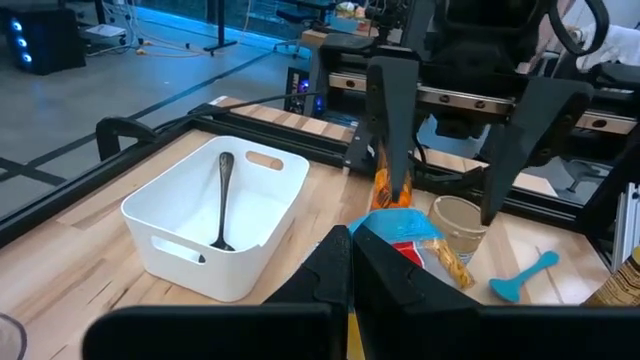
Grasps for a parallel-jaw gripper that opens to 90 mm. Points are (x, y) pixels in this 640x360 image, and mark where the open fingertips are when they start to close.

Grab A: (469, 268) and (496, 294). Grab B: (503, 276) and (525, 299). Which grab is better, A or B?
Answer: B

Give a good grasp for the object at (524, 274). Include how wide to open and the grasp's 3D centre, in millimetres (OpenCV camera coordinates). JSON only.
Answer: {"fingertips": [[502, 274], [528, 299]], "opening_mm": 40, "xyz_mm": [245, 132, 407]}

